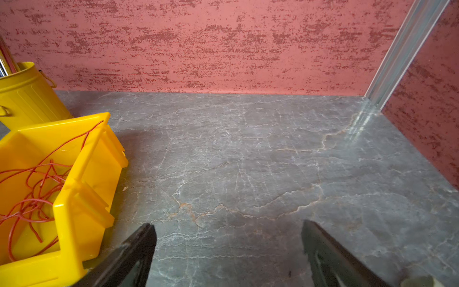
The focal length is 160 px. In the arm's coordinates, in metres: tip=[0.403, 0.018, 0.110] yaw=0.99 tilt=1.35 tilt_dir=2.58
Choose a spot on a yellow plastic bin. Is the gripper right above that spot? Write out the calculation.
Yellow plastic bin: pixel (82, 205)
Spot straight below the gripper: (233, 279)
Error right in the image: about -0.140 m
Error up in the image: about 0.038 m
Image right, in the arm's axes = (cos(yaw), sin(yaw)) = (cos(0.99), sin(0.99)) = (0.549, 0.836)
Image up, in the arm's axes = (-sin(yaw), cos(yaw)) = (-0.836, 0.549)
Move = error right * image right + error up * image up = -0.140 * (0.549, 0.836) + 0.038 * (-0.836, 0.549) = (-0.109, -0.096) m
Goal = tip + move = (0.403, 0.018) + (-0.109, -0.096) = (0.294, -0.078) m
Distance to move = sqrt((-0.109)^2 + (-0.096)^2) = 0.145 m
Lined up (within 0.02 m)? 0.145 >= 0.02, so no
